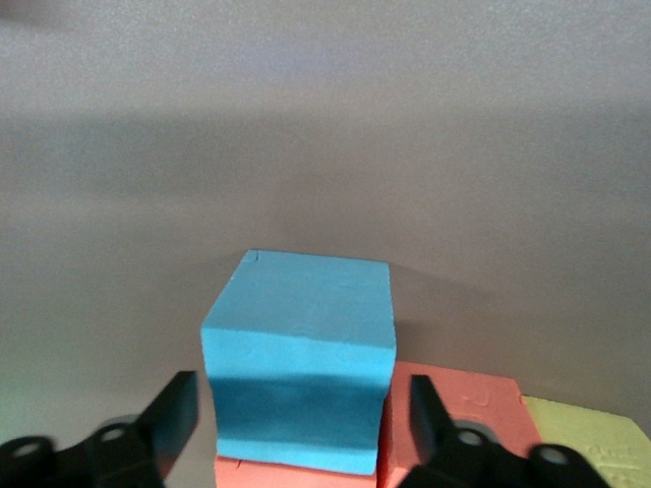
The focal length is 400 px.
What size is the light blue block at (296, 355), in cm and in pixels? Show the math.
True size ≈ 8.0 cm
Edge pixels: (285, 462), (308, 255)
Size in the image = √((308 − 285)² + (462 − 255)²) = 208 px
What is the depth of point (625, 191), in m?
0.148
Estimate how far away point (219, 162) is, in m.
0.158
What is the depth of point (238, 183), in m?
0.161
